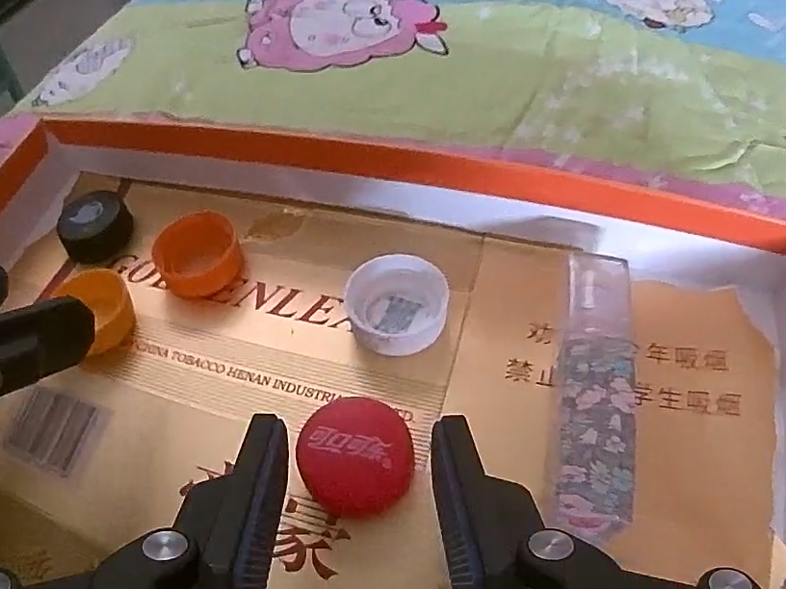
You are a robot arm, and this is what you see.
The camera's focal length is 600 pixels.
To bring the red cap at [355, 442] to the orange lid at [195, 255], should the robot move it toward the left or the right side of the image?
left
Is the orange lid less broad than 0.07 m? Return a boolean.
True
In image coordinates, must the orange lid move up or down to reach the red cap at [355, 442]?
down
